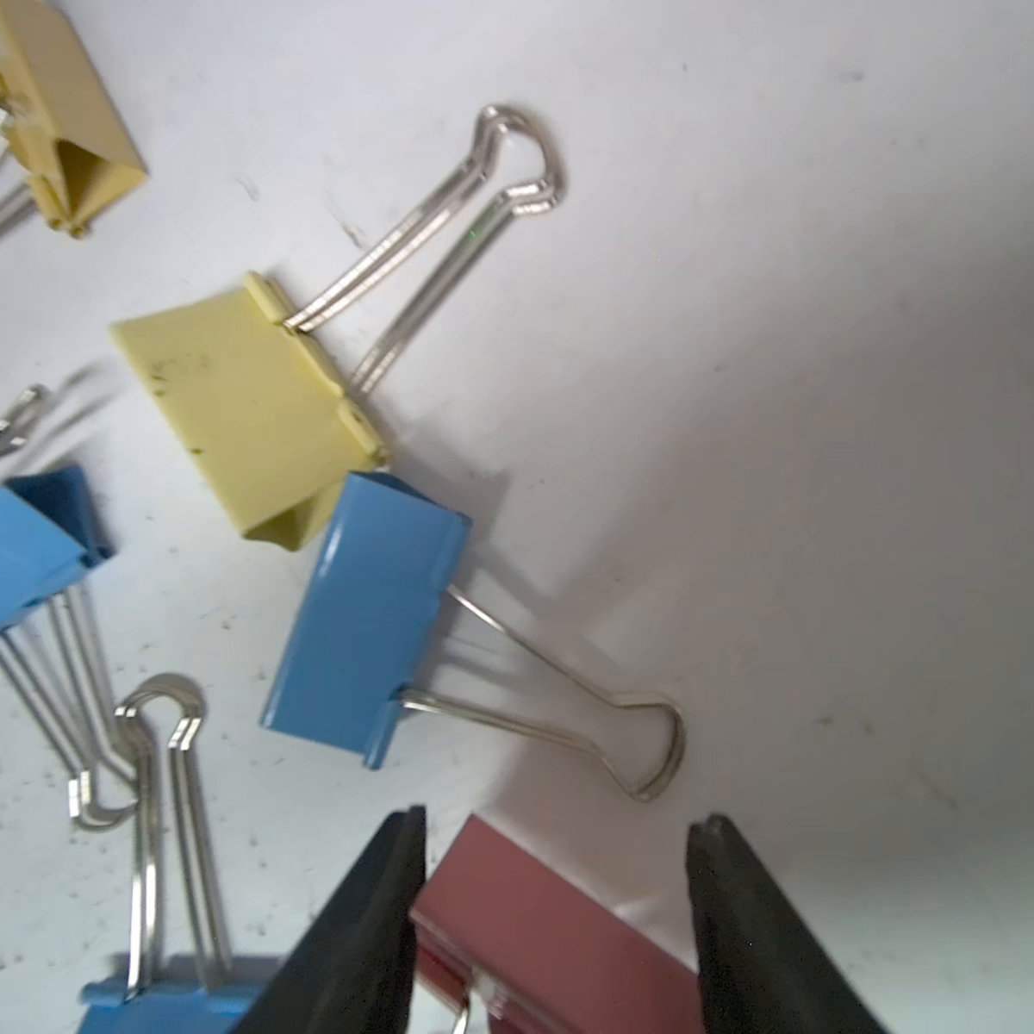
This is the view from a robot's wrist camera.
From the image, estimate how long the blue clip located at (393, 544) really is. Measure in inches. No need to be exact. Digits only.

2

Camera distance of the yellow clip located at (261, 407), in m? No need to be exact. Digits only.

0.12

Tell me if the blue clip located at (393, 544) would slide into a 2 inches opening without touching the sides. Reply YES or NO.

YES.

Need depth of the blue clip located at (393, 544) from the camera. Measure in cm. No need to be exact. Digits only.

11

